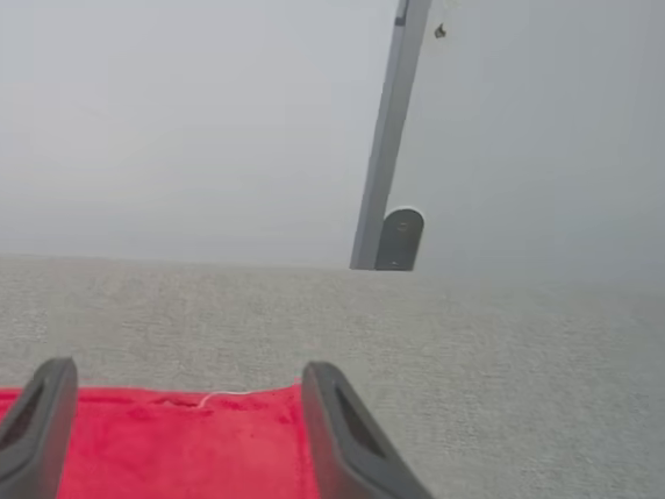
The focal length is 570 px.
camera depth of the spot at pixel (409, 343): 0.333 m
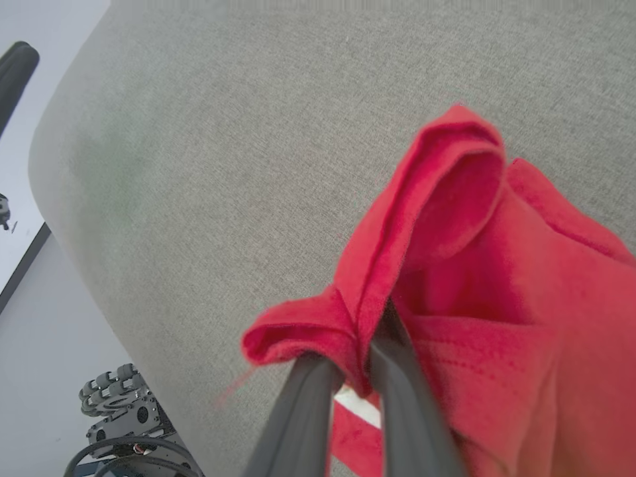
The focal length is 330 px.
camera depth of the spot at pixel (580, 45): 0.144 m
